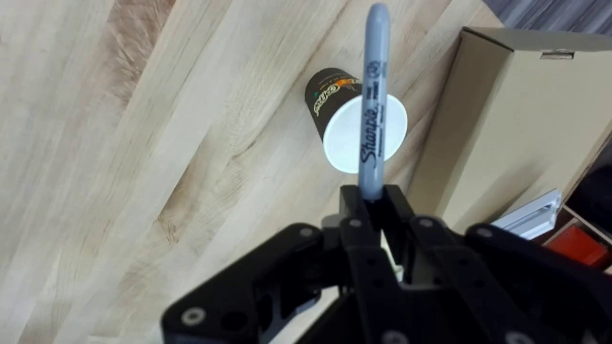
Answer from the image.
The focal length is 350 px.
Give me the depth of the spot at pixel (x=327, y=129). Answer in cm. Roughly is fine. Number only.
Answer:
33
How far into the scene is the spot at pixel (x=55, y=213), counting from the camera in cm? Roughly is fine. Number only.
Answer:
42
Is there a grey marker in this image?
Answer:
Yes
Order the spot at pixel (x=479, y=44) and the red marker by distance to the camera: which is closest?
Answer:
Not in the image
